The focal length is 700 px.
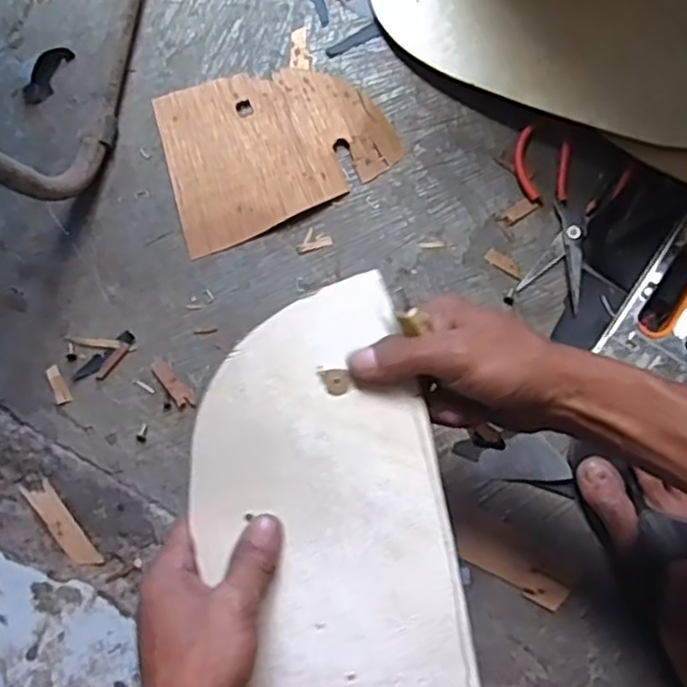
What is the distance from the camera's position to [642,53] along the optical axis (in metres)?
0.58

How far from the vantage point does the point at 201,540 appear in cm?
41.8

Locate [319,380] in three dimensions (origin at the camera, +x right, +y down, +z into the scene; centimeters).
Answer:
(-1.4, 2.2, 41.8)

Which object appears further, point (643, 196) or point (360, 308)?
point (643, 196)

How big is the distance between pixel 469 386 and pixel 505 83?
0.33m

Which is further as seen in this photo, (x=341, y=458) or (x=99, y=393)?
(x=99, y=393)

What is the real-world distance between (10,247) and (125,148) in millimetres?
136

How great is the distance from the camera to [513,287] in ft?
1.97

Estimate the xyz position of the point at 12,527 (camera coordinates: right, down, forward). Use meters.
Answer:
(-0.275, 0.151, 0.589)

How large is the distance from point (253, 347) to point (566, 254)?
316 millimetres

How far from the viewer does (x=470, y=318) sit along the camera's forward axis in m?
0.41

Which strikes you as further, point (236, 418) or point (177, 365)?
point (177, 365)

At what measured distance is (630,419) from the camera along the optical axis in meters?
0.39

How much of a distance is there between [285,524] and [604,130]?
1.352 ft

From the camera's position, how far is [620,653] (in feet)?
1.86

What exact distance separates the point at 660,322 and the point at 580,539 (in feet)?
0.62

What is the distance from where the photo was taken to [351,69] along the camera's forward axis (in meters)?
0.63

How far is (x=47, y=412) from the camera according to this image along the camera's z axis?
0.61m

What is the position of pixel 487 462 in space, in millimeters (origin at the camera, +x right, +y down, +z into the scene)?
(117, 95, 577)

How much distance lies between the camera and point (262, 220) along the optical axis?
2.008ft

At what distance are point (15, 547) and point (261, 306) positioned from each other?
0.28m
